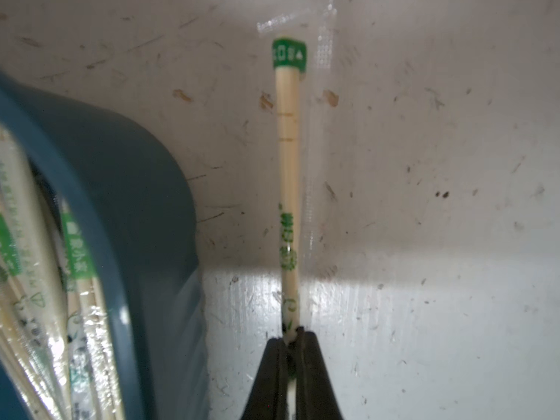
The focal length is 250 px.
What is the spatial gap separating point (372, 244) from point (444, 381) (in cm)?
8.3

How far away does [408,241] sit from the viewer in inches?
4.42

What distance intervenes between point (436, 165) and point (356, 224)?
4.0 cm

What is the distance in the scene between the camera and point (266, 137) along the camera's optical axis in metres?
0.105

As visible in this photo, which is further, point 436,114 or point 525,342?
point 525,342

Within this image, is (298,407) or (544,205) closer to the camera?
(298,407)

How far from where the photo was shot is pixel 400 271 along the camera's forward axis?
11.6 cm

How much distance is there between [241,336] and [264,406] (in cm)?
6.5

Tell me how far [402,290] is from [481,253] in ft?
0.126

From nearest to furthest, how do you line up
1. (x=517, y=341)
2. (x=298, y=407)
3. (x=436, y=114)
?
1. (x=298, y=407)
2. (x=436, y=114)
3. (x=517, y=341)

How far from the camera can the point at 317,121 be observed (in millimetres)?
102

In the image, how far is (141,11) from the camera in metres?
0.096

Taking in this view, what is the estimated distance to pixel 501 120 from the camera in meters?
0.100

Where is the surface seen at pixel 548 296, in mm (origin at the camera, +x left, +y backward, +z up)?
(-129, -116, -39)

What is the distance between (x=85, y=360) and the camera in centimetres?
11.6

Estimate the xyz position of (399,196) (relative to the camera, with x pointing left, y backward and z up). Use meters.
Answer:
(-0.052, -0.108, 0.005)

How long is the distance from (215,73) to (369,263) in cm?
10.1

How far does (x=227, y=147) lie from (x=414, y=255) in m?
0.095

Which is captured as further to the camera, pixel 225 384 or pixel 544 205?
pixel 225 384

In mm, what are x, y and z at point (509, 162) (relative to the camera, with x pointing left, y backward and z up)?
(-98, -103, 19)

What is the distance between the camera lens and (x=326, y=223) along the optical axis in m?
0.111

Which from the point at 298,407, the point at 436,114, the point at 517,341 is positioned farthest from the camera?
the point at 517,341

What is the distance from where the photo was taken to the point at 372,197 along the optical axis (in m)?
0.108
